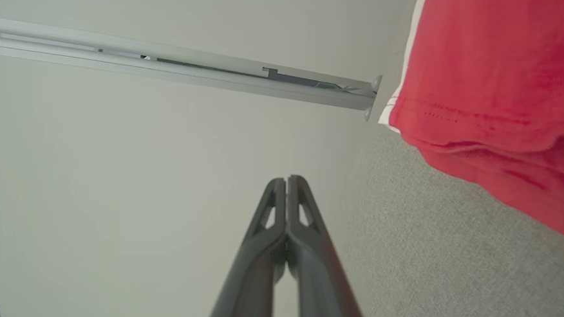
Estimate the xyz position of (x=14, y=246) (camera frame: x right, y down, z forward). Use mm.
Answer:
(-706, 233, 831)

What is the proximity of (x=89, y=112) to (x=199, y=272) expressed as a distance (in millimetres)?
527

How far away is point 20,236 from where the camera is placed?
2.683ft

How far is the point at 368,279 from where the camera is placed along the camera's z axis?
0.336 m

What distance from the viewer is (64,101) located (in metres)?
0.670

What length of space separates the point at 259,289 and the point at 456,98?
0.123m

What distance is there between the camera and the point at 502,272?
6.70 inches

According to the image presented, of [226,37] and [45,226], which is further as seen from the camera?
[45,226]

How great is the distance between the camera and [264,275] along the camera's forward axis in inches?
2.80

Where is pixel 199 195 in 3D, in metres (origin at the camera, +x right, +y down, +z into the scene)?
(-0.213, 0.095, 0.817)

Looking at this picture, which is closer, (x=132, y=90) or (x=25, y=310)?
(x=132, y=90)

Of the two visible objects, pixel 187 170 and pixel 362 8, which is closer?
pixel 362 8

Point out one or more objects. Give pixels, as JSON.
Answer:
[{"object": "garment", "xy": [549, 63]}]

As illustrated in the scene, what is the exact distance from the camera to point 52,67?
63.3cm

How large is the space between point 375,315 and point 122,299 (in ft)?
2.929

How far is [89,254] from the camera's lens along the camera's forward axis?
2.841ft

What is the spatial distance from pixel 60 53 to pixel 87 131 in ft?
0.575

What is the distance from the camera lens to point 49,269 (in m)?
0.877
